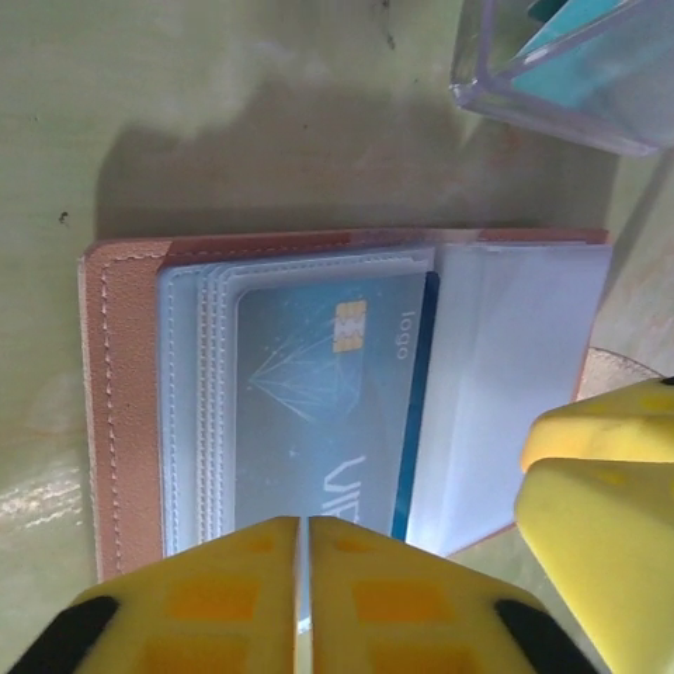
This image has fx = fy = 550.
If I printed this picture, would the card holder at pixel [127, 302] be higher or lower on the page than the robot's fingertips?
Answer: higher
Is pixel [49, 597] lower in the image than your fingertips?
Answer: yes
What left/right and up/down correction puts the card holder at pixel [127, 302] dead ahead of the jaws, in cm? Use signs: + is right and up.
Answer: -3.1, +3.1
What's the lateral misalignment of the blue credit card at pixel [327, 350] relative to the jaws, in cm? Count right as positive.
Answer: +0.5
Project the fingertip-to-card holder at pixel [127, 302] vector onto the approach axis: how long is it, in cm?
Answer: 1.8
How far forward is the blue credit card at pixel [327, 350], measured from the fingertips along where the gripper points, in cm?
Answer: 3.1
